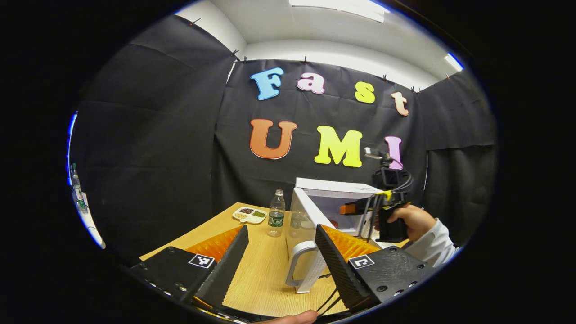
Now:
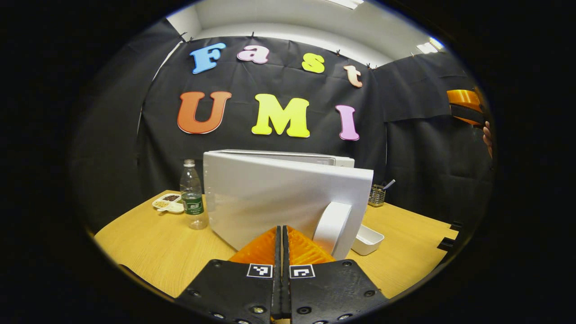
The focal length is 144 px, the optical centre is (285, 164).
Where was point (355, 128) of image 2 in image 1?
[400, 158]
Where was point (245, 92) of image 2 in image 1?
[307, 123]
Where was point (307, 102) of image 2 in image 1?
[360, 134]
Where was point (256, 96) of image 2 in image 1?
[318, 128]
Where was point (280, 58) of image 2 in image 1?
[335, 88]
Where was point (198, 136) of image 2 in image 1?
[269, 161]
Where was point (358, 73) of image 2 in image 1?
[404, 99]
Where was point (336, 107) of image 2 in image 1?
[385, 138]
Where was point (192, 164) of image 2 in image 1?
[282, 194]
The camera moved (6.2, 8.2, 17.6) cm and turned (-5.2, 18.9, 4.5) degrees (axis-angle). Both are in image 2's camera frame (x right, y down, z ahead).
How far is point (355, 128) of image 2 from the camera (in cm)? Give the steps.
Same point in image 1: (400, 158)
Lens distortion: too large to triangulate
Depth ≈ 88.8 cm
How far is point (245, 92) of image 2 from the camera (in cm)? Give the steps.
Same point in image 1: (307, 123)
Lens distortion: too large to triangulate
Depth ≈ 71.5 cm
